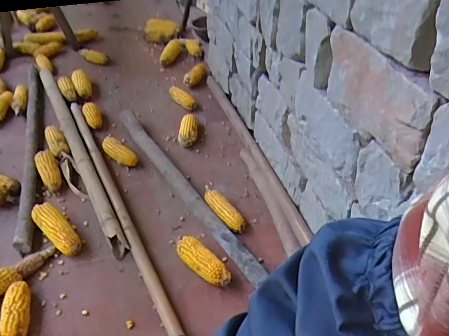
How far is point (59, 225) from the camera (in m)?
1.02
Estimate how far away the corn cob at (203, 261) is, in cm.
94.3
